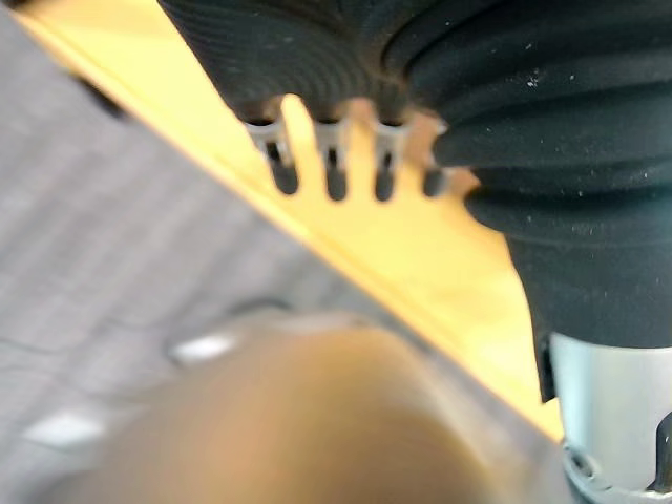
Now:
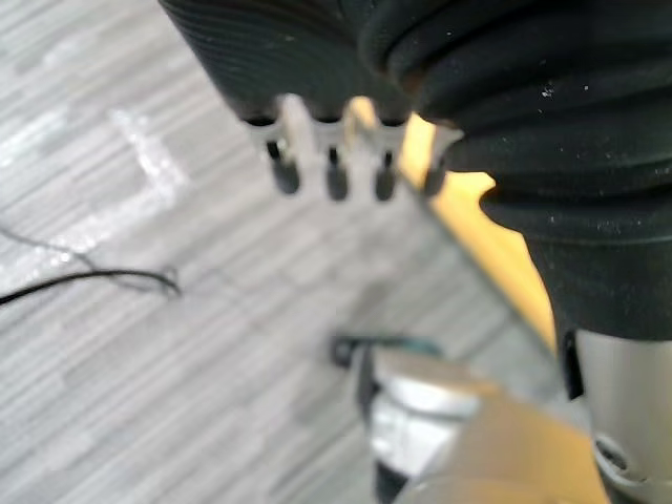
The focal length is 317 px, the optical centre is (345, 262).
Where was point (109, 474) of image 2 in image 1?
out of view
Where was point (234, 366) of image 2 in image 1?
[45, 391]
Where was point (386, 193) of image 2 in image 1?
on the gripper
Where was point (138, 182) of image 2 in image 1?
out of view
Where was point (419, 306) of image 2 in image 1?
[234, 269]
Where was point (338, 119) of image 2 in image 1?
on the gripper
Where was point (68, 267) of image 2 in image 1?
out of view
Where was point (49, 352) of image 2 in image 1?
out of view
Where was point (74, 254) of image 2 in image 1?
out of view
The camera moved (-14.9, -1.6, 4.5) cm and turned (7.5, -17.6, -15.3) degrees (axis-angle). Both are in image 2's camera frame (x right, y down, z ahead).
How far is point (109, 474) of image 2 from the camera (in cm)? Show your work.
Match in image 1: out of view, so can't triangulate
Estimated depth: about 48.9 cm
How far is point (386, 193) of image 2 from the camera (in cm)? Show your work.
Match in image 1: it moves with the camera, so can't triangulate
Estimated depth: about 17.7 cm
